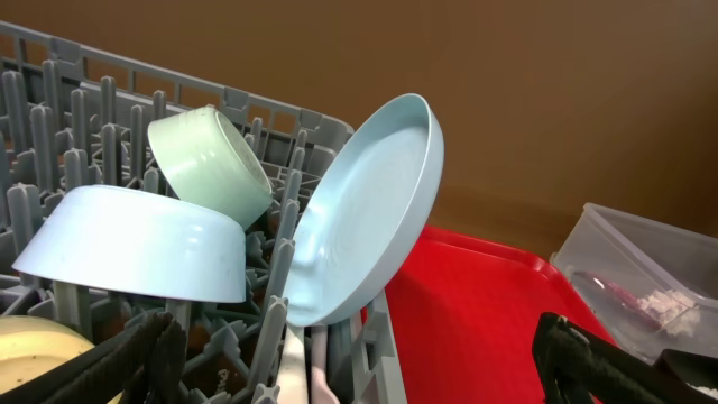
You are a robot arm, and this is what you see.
Which direction and how far sideways to align the fingertips with the white plastic utensil at column 126, row 240? Roughly is fine. Don't use digits.
=> eleven centimetres to the left
How far must the jaws travel forward to reach the level of the white plastic utensil at column 126, row 240? Roughly is fine. Don't use digits.
=> seven centimetres
